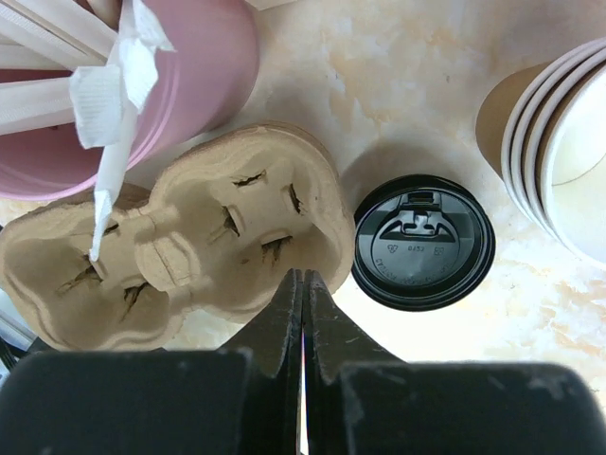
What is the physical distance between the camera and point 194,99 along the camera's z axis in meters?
0.168

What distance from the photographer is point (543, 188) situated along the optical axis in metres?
0.149

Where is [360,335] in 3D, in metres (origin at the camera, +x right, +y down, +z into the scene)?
(0.012, 0.023, 0.089)

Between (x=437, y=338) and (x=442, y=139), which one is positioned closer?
(x=442, y=139)

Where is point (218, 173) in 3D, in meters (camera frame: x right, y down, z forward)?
(-0.045, -0.028, 0.218)

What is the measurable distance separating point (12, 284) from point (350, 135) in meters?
0.234

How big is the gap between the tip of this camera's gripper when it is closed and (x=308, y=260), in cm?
9.7

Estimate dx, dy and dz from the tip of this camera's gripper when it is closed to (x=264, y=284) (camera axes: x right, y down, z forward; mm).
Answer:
(-23, 15, 96)

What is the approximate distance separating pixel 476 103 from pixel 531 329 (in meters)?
0.180

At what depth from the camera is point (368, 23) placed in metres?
0.251

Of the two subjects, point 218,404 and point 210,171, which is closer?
point 218,404

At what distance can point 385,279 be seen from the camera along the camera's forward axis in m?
0.288

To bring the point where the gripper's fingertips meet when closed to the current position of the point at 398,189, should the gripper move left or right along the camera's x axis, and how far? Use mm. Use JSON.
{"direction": "right", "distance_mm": 59}

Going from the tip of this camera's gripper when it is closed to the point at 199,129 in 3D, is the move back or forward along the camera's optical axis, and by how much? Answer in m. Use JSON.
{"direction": "forward", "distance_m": 0.065}

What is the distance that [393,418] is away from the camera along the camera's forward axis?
0.031 m

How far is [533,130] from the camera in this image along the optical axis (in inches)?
6.12

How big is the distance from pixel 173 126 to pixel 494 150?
0.503 ft

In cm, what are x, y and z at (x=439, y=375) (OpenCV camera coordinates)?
(1.1, 1.2, 3.3)

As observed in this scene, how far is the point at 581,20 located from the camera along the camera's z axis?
0.240 meters

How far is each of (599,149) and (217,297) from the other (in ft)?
0.759

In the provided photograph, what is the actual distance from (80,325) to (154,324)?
55 millimetres

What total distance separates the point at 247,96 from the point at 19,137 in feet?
0.444

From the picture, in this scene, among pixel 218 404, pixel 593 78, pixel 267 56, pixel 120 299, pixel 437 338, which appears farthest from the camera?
pixel 437 338

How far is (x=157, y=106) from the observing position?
0.138 m

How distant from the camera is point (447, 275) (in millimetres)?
285

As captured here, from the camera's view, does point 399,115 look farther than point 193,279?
Yes

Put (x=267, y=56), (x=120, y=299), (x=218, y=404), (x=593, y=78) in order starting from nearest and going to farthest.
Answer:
1. (x=218, y=404)
2. (x=593, y=78)
3. (x=267, y=56)
4. (x=120, y=299)
